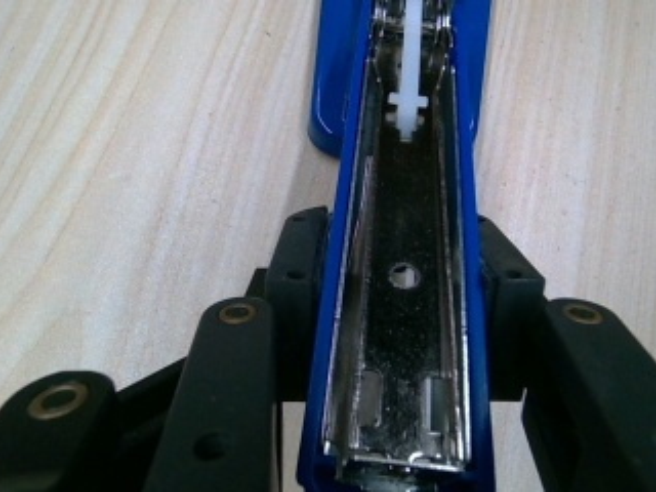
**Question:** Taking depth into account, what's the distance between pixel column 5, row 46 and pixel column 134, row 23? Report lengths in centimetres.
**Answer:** Approximately 4.1 centimetres.

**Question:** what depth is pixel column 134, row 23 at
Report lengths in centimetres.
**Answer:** Maybe 14.9 centimetres.

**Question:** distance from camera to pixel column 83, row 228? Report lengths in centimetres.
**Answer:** Roughly 13.1 centimetres from the viewpoint.

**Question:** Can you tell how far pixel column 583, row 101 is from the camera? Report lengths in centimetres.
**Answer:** Approximately 13.6 centimetres.

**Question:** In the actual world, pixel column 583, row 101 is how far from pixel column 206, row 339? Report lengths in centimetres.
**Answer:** That's roughly 13.5 centimetres.

